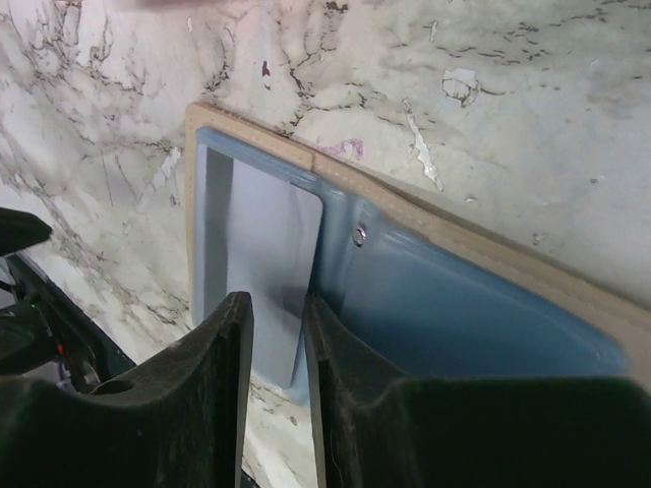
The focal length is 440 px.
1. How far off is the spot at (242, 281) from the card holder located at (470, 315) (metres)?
0.088
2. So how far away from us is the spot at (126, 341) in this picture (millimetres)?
294
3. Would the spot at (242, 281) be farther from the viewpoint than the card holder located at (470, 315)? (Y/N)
Y
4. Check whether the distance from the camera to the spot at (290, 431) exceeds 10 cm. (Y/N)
Y
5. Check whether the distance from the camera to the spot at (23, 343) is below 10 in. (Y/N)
Y
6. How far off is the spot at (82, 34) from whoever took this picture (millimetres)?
197
